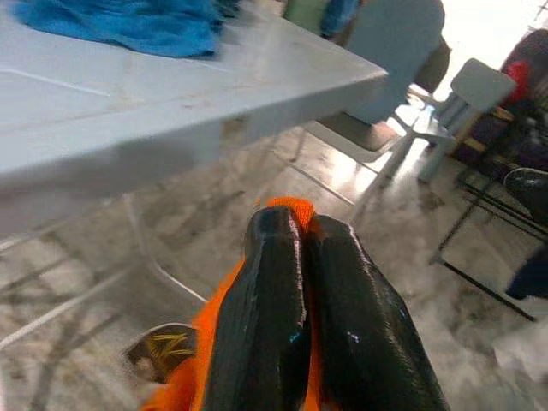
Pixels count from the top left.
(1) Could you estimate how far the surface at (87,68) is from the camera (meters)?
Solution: 0.288
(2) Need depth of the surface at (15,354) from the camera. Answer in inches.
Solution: 29.8
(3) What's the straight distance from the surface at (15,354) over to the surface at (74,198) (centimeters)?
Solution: 76.7
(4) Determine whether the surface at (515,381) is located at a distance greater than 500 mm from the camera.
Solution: yes
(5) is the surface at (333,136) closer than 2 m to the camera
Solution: yes
